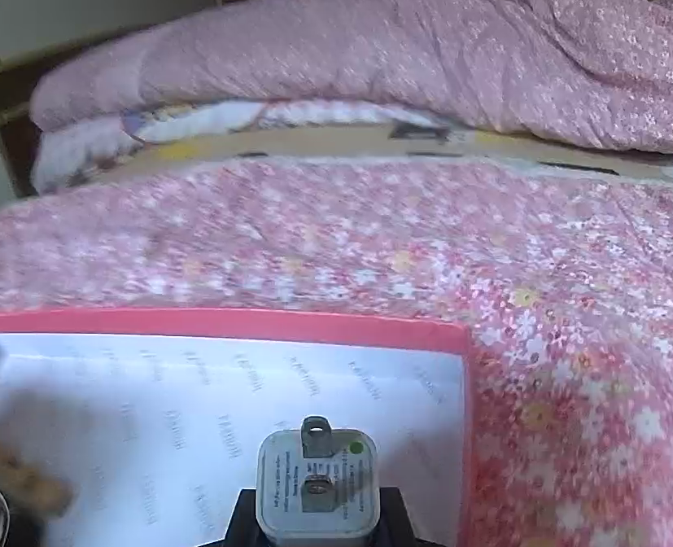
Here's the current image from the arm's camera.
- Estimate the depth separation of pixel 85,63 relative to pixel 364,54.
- Approx. 15.6 centimeters.
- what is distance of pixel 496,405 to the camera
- Approx. 19.7 centimeters.
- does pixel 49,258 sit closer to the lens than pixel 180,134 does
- Yes.
